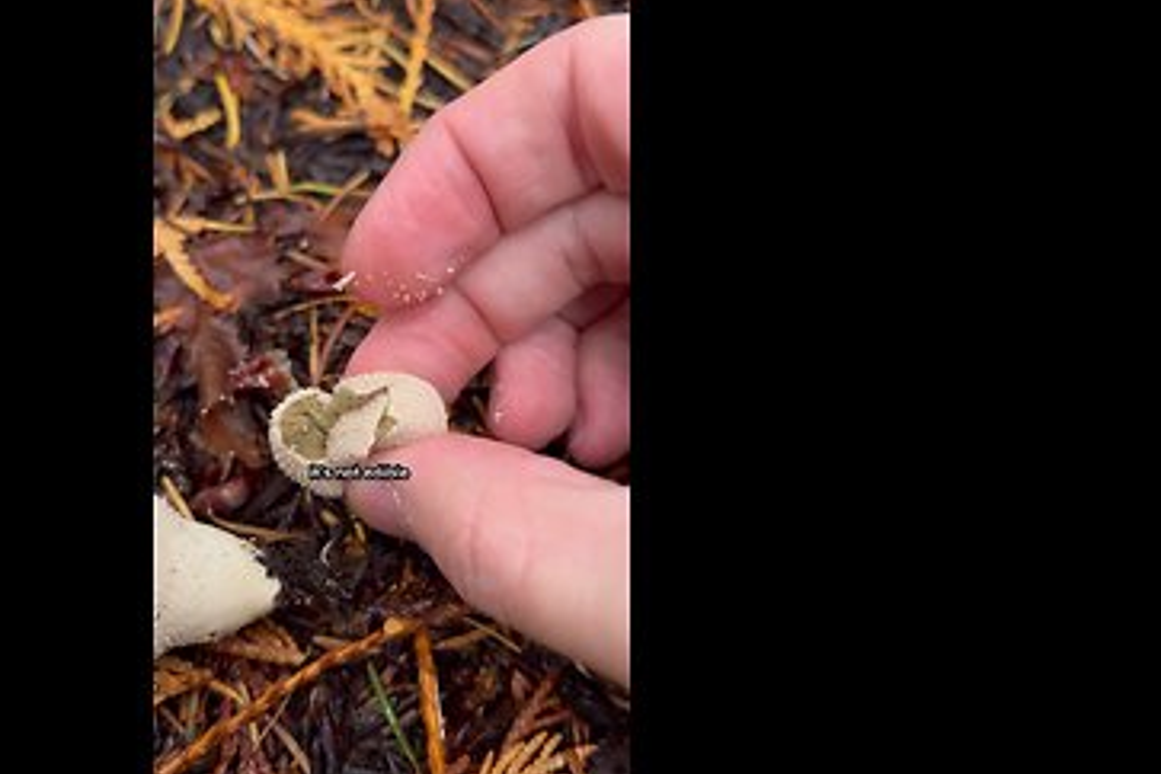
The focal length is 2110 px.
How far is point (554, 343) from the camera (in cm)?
31.4
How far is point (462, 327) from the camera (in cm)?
30.8
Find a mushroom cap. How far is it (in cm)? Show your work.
Position in the image: (353, 423)
Opposite edges: (273, 449), (439, 394)
Apparent size = √((439 - 273)² + (449 - 394)²) = 175 px
Actual size ≈ 2.4 cm
Distance from the camera = focal length × actual size / apparent size = 2110 × 2.4 / 175 = 28.9 cm
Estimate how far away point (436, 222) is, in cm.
30.6
